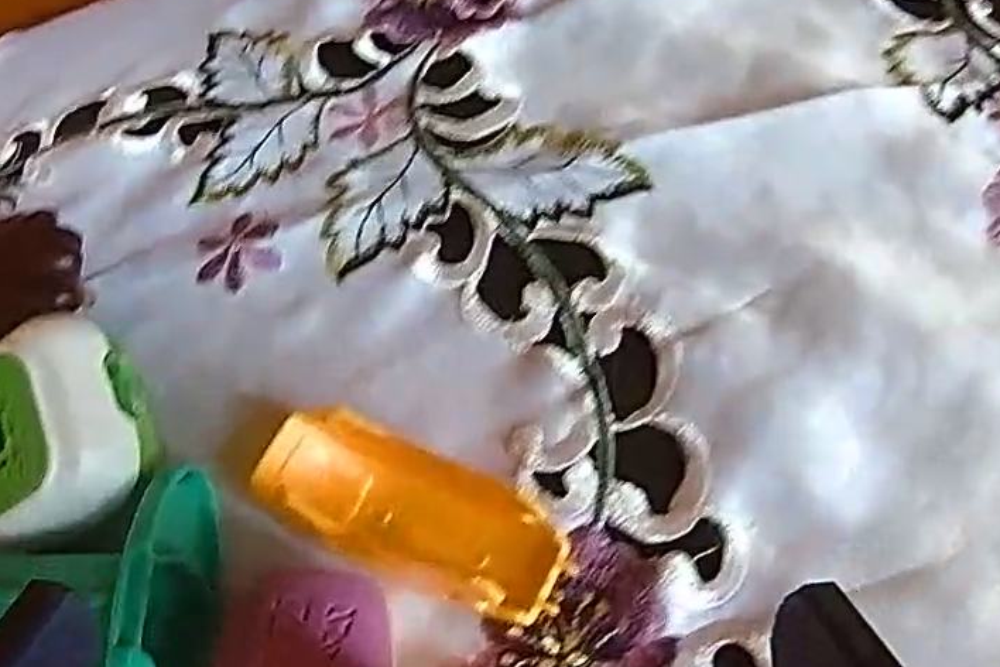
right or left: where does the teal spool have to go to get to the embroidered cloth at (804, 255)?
Right
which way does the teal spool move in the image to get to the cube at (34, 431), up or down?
Up
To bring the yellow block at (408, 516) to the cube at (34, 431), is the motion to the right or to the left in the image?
Left
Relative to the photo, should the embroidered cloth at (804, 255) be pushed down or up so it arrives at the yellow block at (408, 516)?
Down
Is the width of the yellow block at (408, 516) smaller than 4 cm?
Yes
